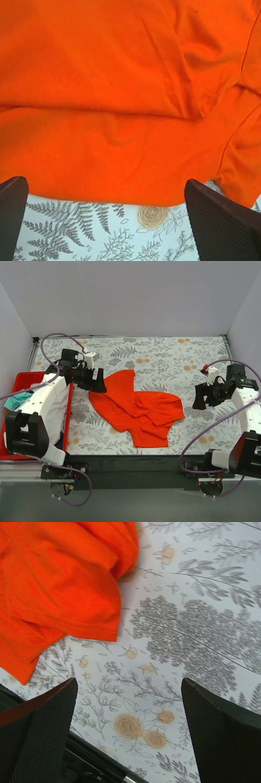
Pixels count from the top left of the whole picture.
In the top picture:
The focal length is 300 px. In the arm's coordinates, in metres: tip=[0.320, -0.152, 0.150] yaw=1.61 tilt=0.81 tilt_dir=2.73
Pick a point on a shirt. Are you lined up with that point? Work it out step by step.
Shirt: pixel (97, 76)
Where the gripper would land if lowered vertically: (46, 147)
Gap right in the image ~ 0.039 m
Gap up in the image ~ 0.060 m
Image right, in the arm's axes = (cos(yaw), sin(yaw)) = (cos(1.61), sin(1.61)) = (-0.039, 0.999)
Image up, in the arm's axes = (-sin(yaw), cos(yaw)) = (-0.999, -0.039)
Move = gap right * image right + gap up * image up = 0.039 * (-0.039, 0.999) + 0.060 * (-0.999, -0.039) = (-0.061, 0.037) m
New position = tip + move = (0.320, -0.152) + (-0.061, 0.037) = (0.259, -0.115) m
Length of the move = sqrt((-0.061)**2 + 0.037**2) = 0.071 m
Lined up (within 0.02 m)? 0.071 >= 0.02, so no
